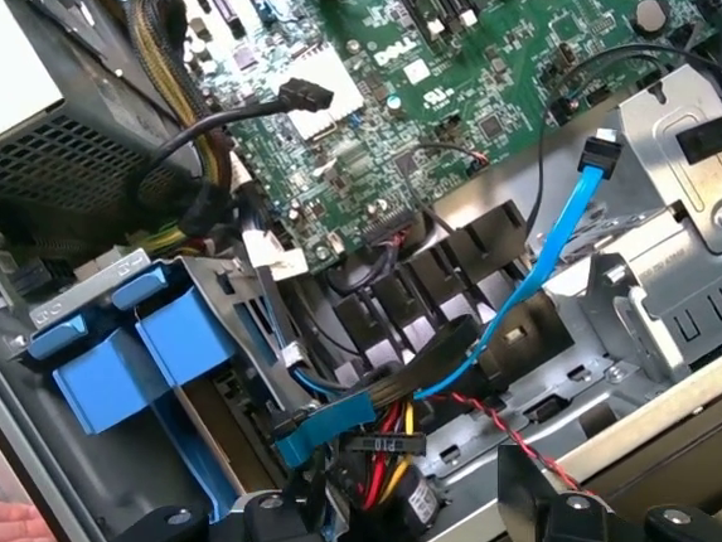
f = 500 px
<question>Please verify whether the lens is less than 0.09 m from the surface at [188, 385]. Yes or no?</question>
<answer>No.</answer>
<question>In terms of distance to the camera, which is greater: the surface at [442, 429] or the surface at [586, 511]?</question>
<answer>surface at [442, 429]</answer>
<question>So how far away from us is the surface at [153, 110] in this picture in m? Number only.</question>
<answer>0.279</answer>
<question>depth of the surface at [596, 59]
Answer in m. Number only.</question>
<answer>0.308</answer>
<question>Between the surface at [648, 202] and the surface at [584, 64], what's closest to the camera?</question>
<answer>surface at [648, 202]</answer>
